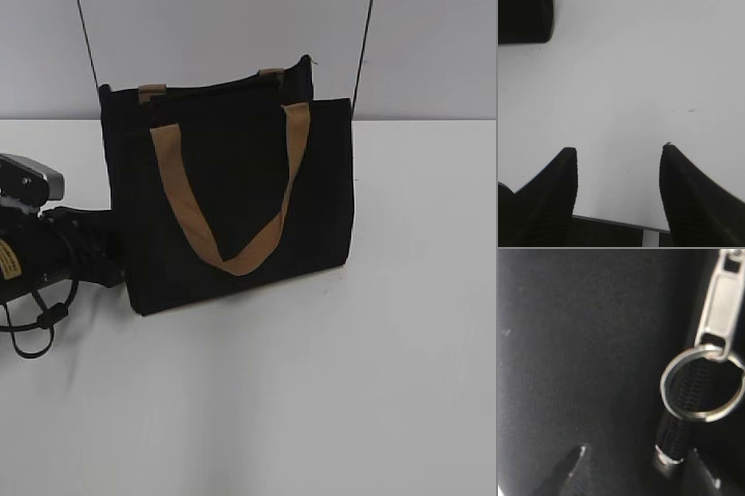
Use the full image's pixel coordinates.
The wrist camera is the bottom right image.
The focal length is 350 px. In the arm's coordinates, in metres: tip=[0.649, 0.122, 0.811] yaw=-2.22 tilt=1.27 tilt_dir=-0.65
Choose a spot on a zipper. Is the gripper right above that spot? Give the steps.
Zipper: at (706, 373)
Where the gripper would land: (638, 490)
Offset right in the picture ≈ 0.017 m
Offset up in the picture ≈ 0.009 m
Picture right, in the arm's axes = (cos(yaw), sin(yaw)) = (cos(-2.22), sin(-2.22)) = (-0.605, -0.797)
Picture up, in the arm's axes = (-sin(yaw), cos(yaw)) = (0.797, -0.605)
Move = offset right * picture right + offset up * picture up = 0.017 * (-0.605, -0.797) + 0.009 * (0.797, -0.605) = (-0.003, -0.019) m
Goal = tip + move = (0.649, 0.122) + (-0.003, -0.019) = (0.646, 0.103) m
Length of the move = sqrt((-0.003)^2 + (-0.019)^2) = 0.019 m
Lined up (within 0.02 m)? 0.019 < 0.02, so yes
